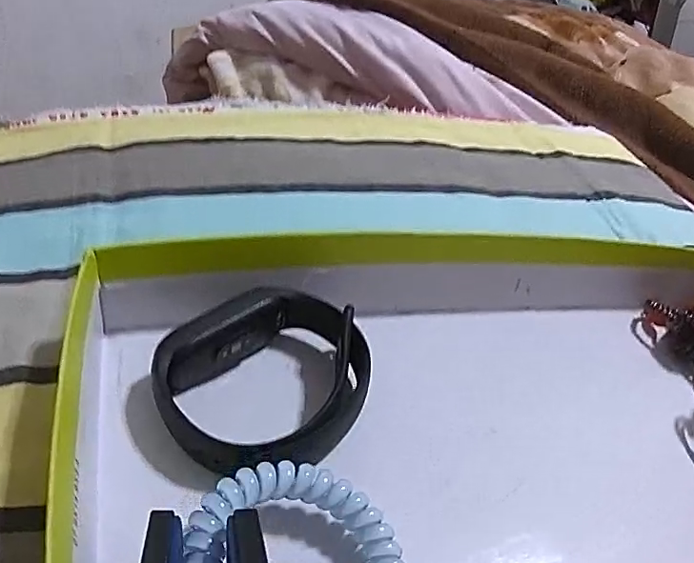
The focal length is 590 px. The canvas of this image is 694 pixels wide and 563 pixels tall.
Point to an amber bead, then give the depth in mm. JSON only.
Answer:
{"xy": [687, 325], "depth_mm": 221}

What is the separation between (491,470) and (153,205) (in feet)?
0.576

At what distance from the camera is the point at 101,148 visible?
0.928 feet

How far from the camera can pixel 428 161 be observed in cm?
32.4

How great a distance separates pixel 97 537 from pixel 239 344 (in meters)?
0.072

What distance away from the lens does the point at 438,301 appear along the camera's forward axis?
21.4 centimetres

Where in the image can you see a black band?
(263, 377)

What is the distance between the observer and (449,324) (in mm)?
213

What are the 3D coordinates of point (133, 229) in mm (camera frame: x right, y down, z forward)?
(-87, -23, 231)

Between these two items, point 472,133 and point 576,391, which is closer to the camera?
point 576,391

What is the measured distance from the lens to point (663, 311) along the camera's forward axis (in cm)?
23.6

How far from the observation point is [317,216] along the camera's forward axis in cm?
25.8

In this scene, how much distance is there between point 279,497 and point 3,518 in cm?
7.3

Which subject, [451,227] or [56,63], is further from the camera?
[56,63]

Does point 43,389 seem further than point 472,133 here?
No

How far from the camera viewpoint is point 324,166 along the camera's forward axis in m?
0.297

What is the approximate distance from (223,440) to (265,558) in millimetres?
55

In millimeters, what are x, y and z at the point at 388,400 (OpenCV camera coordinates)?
(13, 36, 178)

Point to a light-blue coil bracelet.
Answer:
(368, 530)

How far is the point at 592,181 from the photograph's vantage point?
35.0cm
